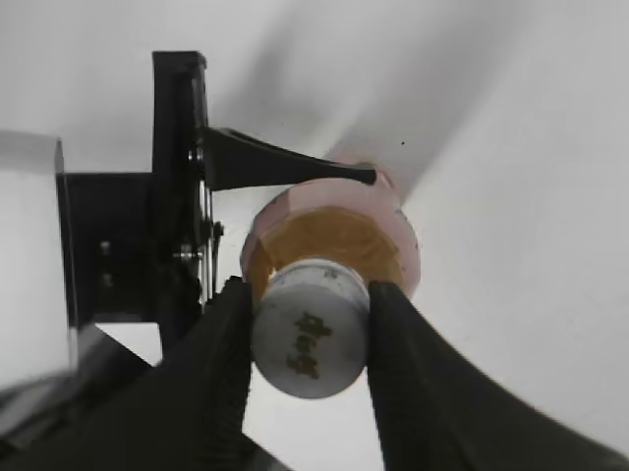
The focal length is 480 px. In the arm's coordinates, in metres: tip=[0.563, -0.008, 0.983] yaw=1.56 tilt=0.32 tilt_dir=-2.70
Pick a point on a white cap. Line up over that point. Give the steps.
White cap: pixel (309, 327)
Spot straight below the gripper: (312, 318)
Error right in the picture ≈ 0.002 m
Error up in the picture ≈ 0.004 m
Picture right, in the arm's axes = (cos(yaw), sin(yaw)) = (cos(1.56), sin(1.56)) = (0.011, 1.000)
Picture up, in the arm's axes = (-sin(yaw), cos(yaw)) = (-1.000, 0.011)
Move = error right × picture right + error up × picture up = 0.002 × (0.011, 1.000) + 0.004 × (-1.000, 0.011) = (-0.004, 0.002) m
Goal = tip + move = (0.563, -0.008) + (-0.004, 0.002) = (0.559, -0.006) m
Distance to move = √((-0.004)² + 0.002²) = 0.004 m
Lined up already (within 0.02 m)? 0.004 < 0.02, so yes
